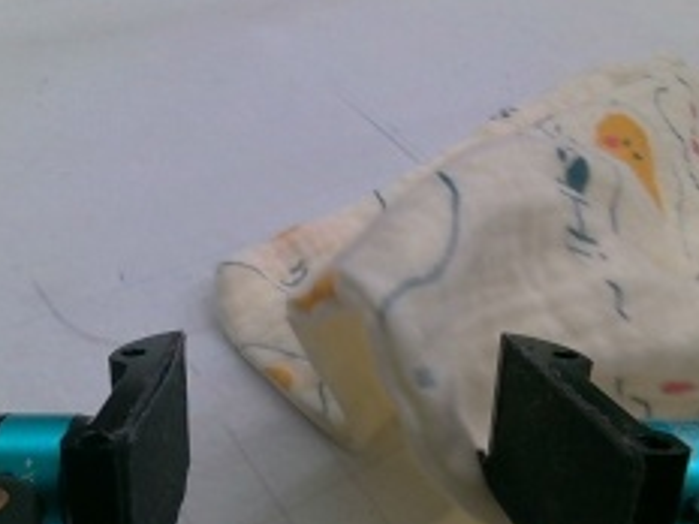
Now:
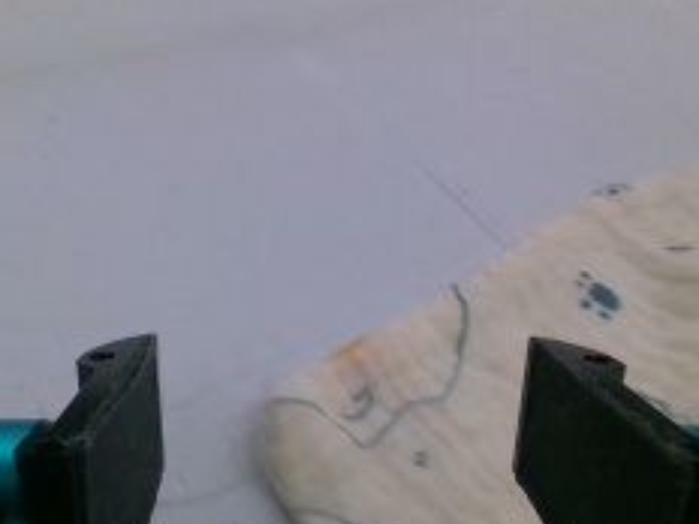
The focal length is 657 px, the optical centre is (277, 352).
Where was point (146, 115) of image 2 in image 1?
[117, 72]
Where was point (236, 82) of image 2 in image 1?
[193, 45]
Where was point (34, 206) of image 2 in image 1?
[27, 141]
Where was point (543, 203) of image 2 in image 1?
[453, 130]
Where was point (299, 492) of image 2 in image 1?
[245, 331]
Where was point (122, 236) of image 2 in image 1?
[100, 161]
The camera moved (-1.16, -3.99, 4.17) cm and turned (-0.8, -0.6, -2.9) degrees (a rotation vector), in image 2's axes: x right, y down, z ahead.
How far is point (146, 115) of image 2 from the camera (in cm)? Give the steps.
Same point in image 1: (117, 72)
Lens distortion: small
Without the rotation = (117, 72) rotated by (0.8, 0.6, 2.9) degrees = (138, 54)
Parallax in y = 54 - 115 = -61 px
Pixels from centre = 54 - 352 = -298 px
Depth = (focal length * move down - pixels from centre * move ahead) / parallax = (657 * (-3.99) - (-298) * 4.17) / (-61) = (-2621.43 - (-1242.66)) / (-61) = -1378.77 / (-61) = 22.6 cm
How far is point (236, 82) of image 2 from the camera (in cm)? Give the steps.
Same point in image 1: (193, 45)
Lens distortion: small
Without the rotation = (193, 45) rotated by (0.8, 0.6, 2.9) degrees = (215, 30)
Parallax in y = 30 - 82 = -52 px
Pixels from centre = 30 - 352 = -322 px
Depth = (focal length * move down - pixels from centre * move ahead) / parallax = (657 * (-3.99) - (-322) * 4.17) / (-52) = (-2621.43 - (-1342.74)) / (-52) = -1278.69 / (-52) = 24.6 cm
